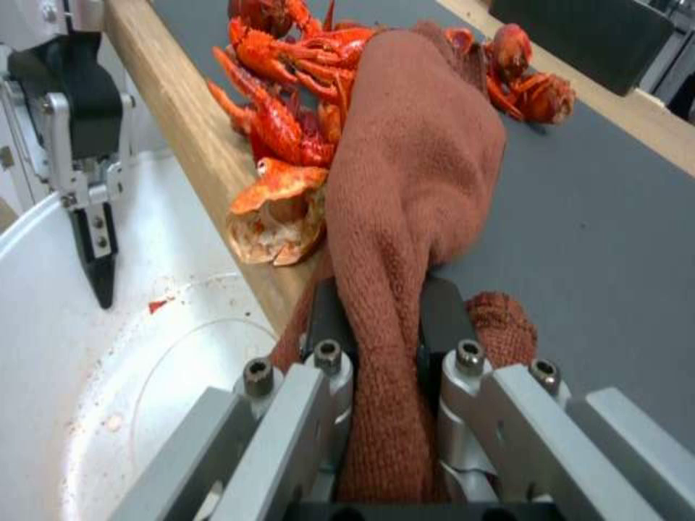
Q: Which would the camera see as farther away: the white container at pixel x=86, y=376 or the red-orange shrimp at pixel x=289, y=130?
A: the white container
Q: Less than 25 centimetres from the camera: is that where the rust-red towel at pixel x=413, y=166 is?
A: yes
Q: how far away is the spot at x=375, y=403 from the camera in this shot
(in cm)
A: around 9.0 centimetres
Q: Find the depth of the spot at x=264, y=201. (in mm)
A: around 146 millimetres
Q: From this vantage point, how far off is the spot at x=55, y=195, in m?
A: around 0.248 metres
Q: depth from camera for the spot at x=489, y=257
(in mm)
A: around 208 millimetres
